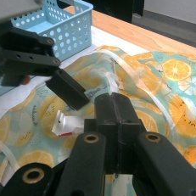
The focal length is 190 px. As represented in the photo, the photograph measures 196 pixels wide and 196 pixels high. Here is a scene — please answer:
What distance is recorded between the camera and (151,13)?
69.82 inches

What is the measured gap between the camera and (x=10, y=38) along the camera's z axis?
148 mm

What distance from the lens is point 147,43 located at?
43.4 centimetres

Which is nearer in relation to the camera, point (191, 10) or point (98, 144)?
point (98, 144)

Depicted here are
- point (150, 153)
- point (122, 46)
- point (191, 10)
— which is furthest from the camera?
point (191, 10)

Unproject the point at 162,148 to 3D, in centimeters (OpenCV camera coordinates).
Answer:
(2.3, 1.8, 6.6)

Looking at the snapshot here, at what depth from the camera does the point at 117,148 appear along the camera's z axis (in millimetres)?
82

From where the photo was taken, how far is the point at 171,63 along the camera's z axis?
333 millimetres

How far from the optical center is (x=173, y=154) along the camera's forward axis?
0.204ft

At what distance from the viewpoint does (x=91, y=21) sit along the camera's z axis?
0.373 meters

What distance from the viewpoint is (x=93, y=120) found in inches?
3.60

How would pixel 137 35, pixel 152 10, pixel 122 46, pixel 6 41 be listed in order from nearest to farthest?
pixel 6 41, pixel 122 46, pixel 137 35, pixel 152 10

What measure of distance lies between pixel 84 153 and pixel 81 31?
0.343m

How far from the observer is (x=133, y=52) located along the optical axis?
0.394 metres

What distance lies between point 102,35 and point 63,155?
1.046 feet

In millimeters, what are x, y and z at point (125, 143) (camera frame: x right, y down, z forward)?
(12, 20, 82)

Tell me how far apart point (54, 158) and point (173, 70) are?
0.791 ft

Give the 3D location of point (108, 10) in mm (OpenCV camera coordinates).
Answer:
(85, -678, 1430)

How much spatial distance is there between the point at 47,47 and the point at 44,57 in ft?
0.048

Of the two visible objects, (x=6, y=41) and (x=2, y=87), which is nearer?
(x=6, y=41)

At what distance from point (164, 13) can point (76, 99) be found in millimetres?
1817

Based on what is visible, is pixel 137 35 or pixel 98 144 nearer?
pixel 98 144

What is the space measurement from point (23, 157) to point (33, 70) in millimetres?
132
